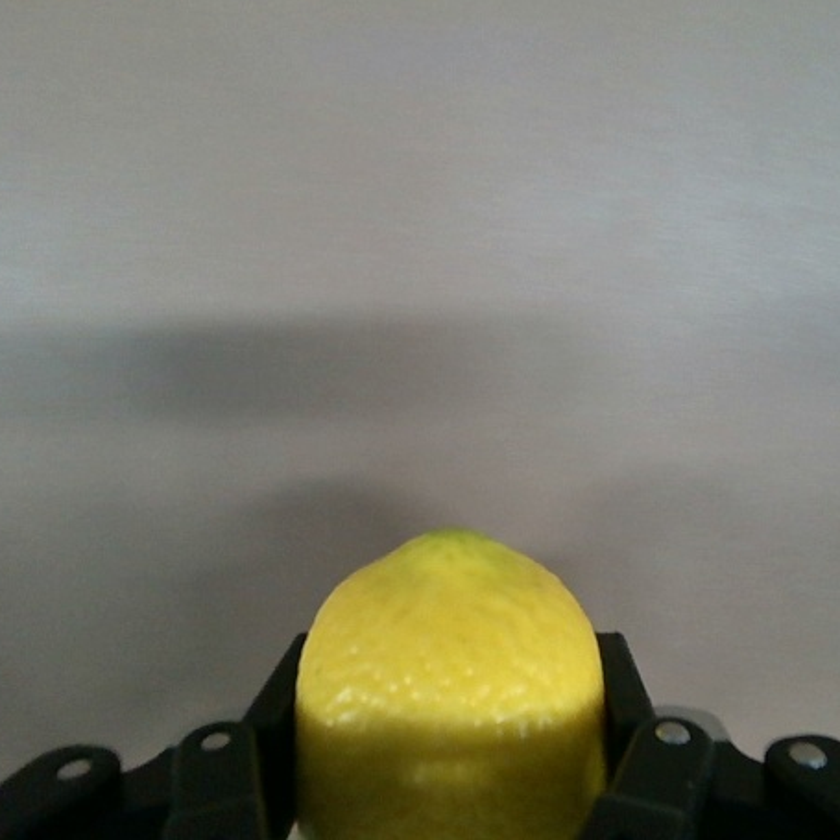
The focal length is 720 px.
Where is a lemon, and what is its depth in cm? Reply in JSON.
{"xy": [449, 693], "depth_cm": 11.9}
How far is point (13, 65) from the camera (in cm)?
20.4
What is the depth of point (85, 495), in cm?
22.3
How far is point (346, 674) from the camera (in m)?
0.12
